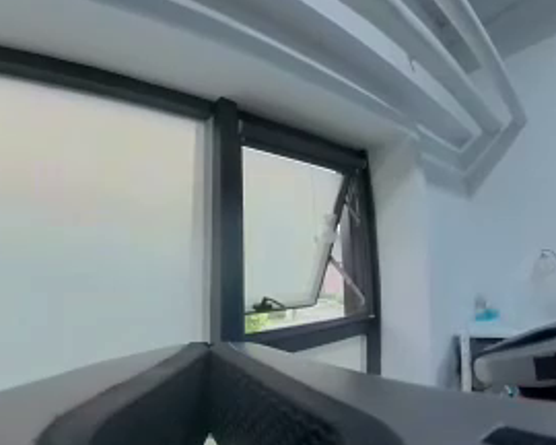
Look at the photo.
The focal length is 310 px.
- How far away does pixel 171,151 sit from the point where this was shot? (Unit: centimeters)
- 100.4 cm from the camera.
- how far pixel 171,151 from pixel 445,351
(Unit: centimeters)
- Just about 168.9 cm.
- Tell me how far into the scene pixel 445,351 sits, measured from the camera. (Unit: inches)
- I'd say 63.3 in.
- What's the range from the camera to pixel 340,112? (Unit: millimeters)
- Roughly 1242 mm.
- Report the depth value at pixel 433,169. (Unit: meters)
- About 1.782 m.
